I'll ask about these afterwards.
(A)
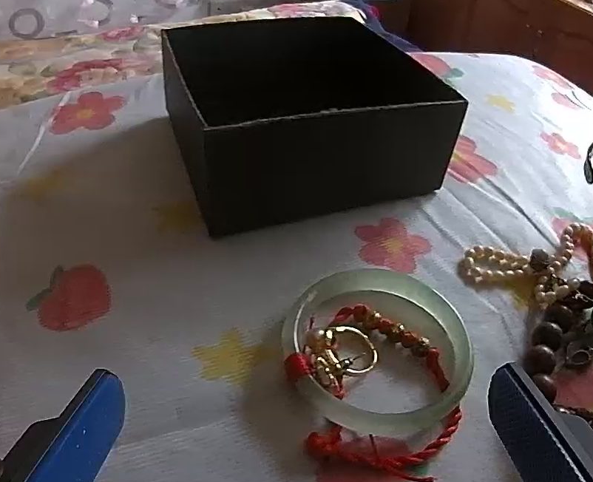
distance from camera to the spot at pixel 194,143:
0.190 m
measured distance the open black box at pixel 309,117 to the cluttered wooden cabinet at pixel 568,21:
1.444 m
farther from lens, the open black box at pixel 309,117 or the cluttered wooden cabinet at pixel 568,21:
The cluttered wooden cabinet
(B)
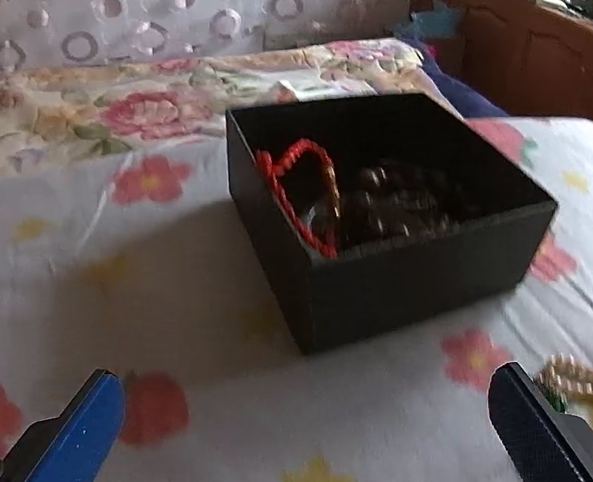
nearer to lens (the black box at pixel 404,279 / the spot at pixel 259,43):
The black box at pixel 404,279
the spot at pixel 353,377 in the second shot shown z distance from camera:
0.183 m
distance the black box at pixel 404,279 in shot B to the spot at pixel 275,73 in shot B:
1.096 m
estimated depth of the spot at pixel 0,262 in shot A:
0.183 m
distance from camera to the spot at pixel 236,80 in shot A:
0.273 m
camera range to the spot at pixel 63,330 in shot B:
0.194 m
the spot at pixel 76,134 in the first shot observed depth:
0.261 m
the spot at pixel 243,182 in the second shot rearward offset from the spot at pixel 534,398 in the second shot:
0.147 m
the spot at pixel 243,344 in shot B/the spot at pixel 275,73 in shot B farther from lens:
The spot at pixel 275,73 in shot B
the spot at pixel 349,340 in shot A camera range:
0.168 m
